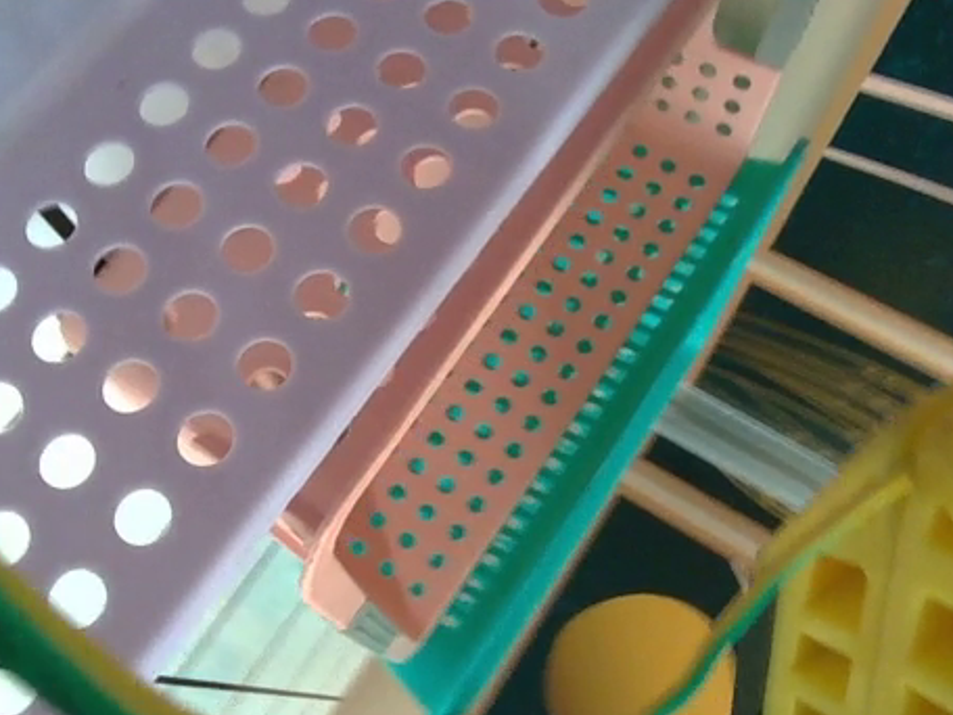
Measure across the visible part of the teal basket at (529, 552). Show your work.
Physical size ≈ 31.6 cm
Opposite edges: (422, 703), (802, 160)
Size in pixels = √((802 - 422)² + (703 - 160)²) = 663 px
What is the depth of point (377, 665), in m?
0.81
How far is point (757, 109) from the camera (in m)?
0.37
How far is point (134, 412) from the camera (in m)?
0.13
